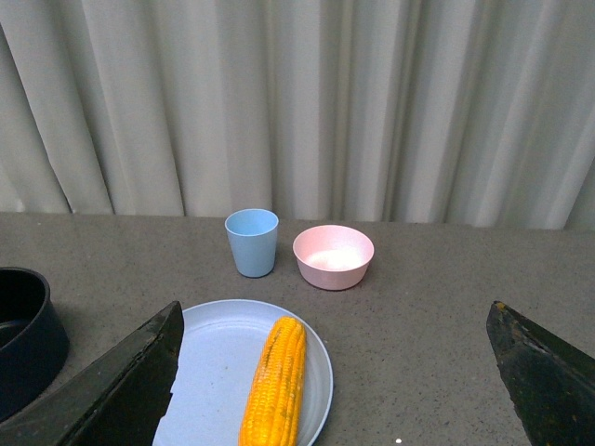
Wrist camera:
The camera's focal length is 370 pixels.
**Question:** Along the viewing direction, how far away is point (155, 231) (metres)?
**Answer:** 0.673 metres

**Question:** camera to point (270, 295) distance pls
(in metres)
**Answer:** 0.525 metres

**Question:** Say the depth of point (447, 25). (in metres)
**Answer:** 0.549 metres

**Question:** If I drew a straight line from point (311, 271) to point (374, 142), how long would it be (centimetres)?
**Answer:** 26.9 centimetres

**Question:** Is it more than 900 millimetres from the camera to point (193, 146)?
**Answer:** no

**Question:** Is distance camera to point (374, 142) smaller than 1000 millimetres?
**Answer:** yes

